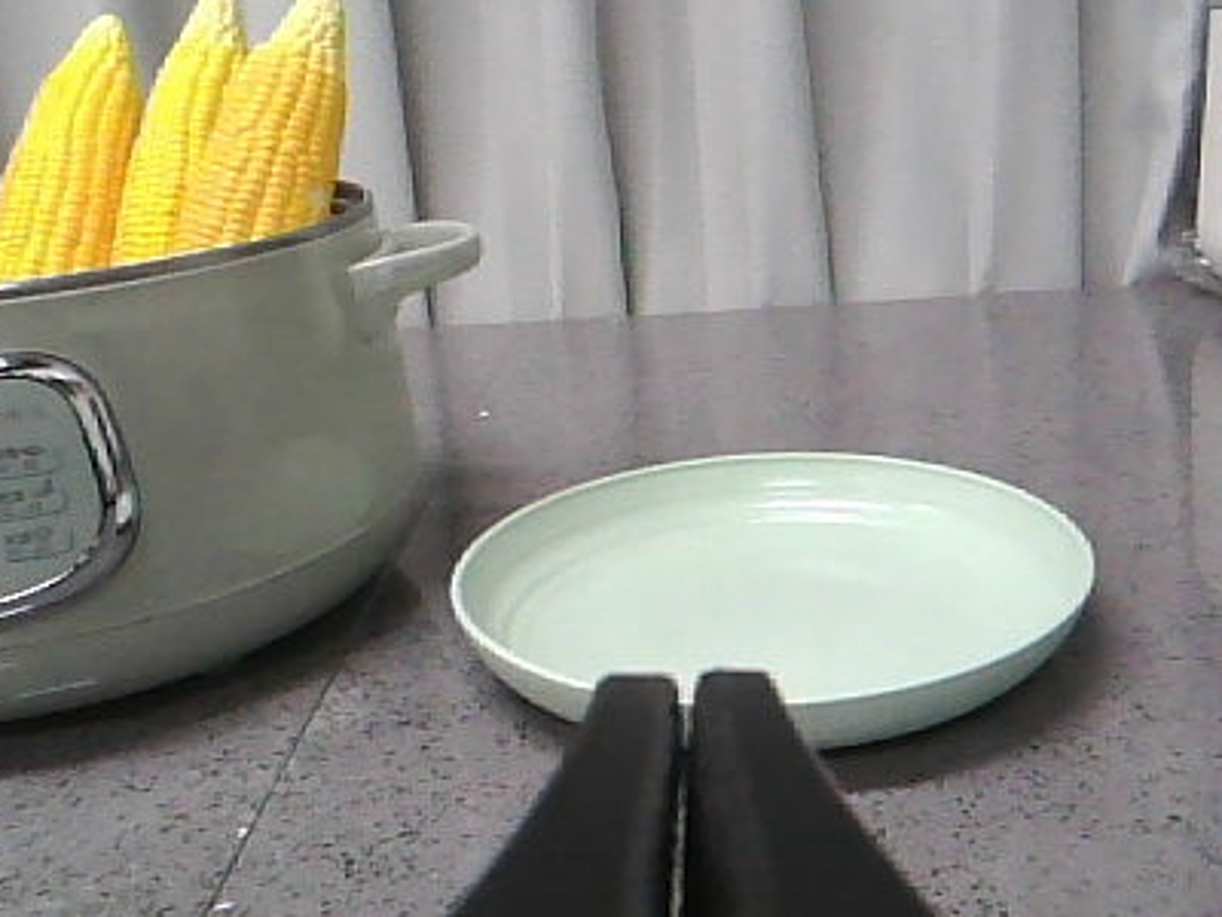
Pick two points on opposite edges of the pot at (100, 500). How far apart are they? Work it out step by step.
Actual size ≈ 12.1 cm
Endpoints: (57, 279), (138, 689)
Size in pixels = sqrt((138 - 57)^2 + (689 - 279)^2) = 418 px
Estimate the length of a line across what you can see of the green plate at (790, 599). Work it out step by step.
Actual size ≈ 18.7 cm
Endpoints: (453, 599), (1082, 599)
Size in pixels = 1082 - 453 = 629 px
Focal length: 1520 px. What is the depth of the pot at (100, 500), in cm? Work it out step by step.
Depth = focal length * actual size / size in pixels = 1520 * 12.1 / 418 = 44.0 cm
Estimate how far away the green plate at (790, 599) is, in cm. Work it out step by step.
Depth = focal length * actual size / size in pixels = 1520 * 18.7 / 629 = 45.2 cm
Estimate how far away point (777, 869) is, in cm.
8.7
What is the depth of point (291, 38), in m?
0.53
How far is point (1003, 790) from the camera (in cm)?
38.8
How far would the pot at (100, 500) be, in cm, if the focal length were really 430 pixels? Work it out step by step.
Depth = focal length * actual size / size in pixels = 430 * 12.1 / 418 = 12.4 cm
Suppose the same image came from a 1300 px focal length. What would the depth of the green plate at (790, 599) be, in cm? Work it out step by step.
Depth = focal length * actual size / size in pixels = 1300 * 18.7 / 629 = 38.6 cm
